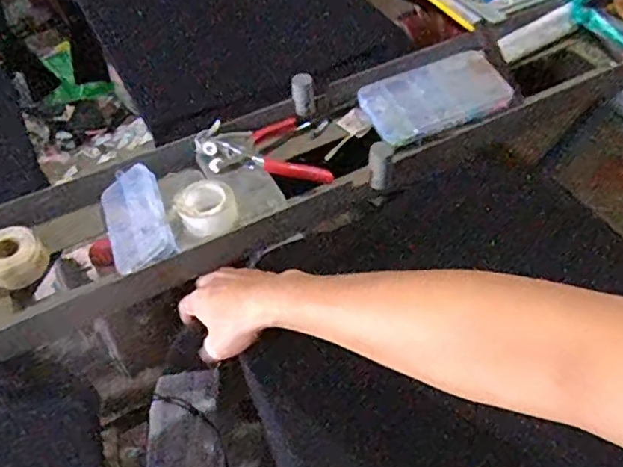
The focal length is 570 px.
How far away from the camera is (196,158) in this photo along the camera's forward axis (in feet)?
2.247

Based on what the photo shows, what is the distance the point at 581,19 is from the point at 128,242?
0.682 m

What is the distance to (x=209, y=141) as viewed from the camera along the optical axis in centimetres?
66.6

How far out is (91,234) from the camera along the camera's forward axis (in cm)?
65.0

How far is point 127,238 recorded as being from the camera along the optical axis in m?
0.612

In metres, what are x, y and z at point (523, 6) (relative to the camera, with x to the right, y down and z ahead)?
(0.319, -0.342, 0.860)

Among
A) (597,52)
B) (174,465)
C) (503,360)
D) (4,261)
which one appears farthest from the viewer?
(174,465)

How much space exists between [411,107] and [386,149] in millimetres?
117

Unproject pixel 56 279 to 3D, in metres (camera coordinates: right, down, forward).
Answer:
(-0.284, 0.051, 0.635)

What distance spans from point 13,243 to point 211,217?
22.2cm

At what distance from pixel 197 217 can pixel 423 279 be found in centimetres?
26.9

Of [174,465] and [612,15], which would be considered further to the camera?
[174,465]

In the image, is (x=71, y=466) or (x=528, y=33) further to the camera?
(x=528, y=33)

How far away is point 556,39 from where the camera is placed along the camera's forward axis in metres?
0.826

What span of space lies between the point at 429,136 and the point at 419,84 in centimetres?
7.9

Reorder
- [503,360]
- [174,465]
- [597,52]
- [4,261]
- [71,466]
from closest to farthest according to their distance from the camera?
[503,360]
[4,261]
[71,466]
[597,52]
[174,465]

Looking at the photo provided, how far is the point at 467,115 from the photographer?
71.4 cm

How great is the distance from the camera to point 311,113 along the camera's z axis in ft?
2.390

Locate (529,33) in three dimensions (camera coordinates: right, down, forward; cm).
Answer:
(32.5, -29.8, 85.2)

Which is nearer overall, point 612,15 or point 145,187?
point 145,187

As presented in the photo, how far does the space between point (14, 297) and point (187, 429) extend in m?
0.620

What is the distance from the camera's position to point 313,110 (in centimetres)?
72.7

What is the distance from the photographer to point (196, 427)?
1142mm
